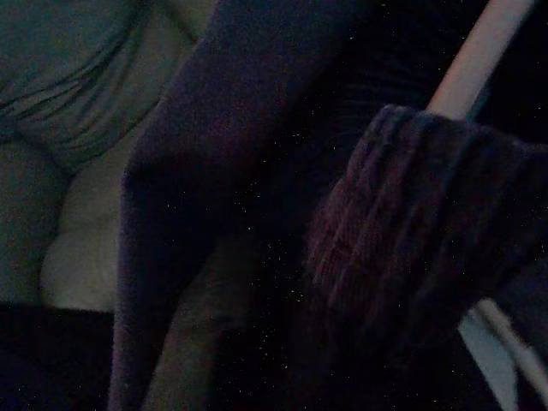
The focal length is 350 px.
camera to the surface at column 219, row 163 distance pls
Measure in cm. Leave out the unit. 7.5
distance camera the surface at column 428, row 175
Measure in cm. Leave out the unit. 5.2
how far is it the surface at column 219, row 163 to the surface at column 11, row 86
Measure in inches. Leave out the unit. 37.7
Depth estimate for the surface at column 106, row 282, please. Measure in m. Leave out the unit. 0.570
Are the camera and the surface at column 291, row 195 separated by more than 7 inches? no
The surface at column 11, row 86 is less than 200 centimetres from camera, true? yes
